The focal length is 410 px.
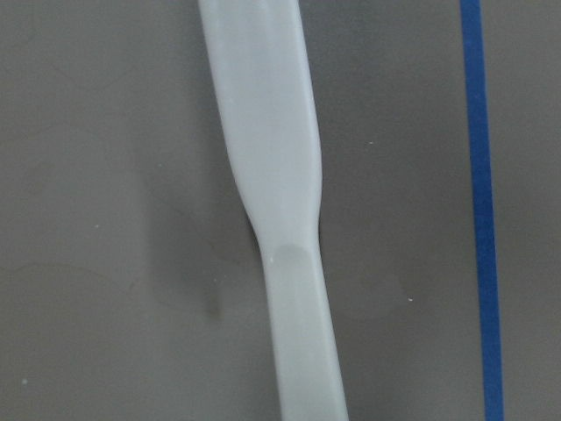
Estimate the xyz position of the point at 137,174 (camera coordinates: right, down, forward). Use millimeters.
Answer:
(-77, -18, 218)

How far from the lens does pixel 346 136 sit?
0.693ft

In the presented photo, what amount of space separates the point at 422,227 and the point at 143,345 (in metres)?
0.164

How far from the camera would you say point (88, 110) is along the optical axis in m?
0.217

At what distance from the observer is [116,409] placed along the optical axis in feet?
0.741

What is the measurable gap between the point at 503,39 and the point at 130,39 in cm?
19.3

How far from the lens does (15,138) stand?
21.9cm

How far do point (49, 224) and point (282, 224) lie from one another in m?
0.130

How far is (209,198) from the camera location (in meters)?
0.217

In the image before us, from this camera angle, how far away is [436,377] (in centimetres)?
21.7

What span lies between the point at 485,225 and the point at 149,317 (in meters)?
0.186

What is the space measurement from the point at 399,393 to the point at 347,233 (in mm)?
91

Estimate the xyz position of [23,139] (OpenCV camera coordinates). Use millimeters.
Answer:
(-140, -38, 219)

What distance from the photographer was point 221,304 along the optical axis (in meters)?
0.220

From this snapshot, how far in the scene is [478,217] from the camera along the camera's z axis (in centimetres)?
21.1

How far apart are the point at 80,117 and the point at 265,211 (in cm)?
11.4

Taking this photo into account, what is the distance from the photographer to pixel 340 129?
0.693 ft

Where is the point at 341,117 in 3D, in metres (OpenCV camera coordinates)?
(0.031, -0.048, 0.211)
